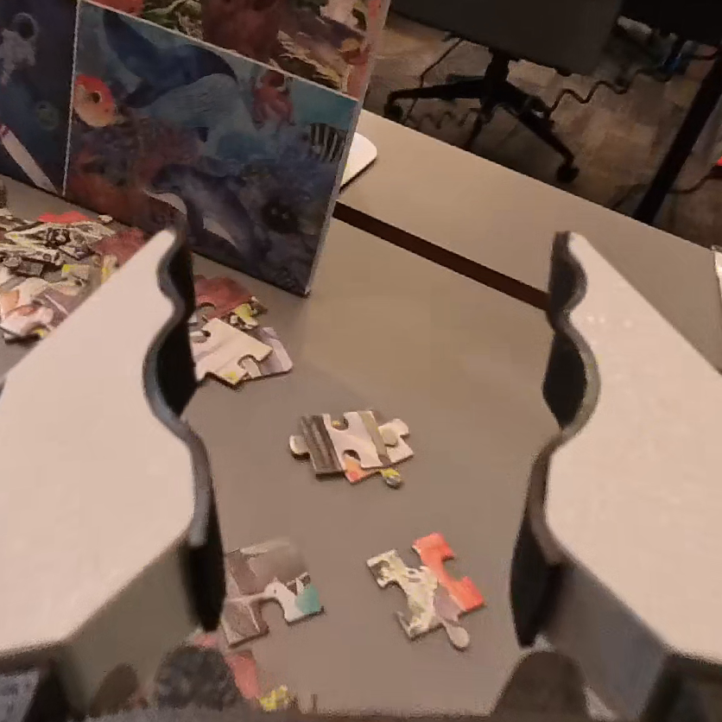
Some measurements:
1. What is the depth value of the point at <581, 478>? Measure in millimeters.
~79 millimeters
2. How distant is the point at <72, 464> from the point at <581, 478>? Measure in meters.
~0.058 meters
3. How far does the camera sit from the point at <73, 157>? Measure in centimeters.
~37.4 centimeters
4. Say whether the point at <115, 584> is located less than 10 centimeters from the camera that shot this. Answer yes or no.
Yes
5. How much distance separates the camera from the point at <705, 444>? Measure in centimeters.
~8.3 centimeters
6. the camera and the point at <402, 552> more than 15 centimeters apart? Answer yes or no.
Yes
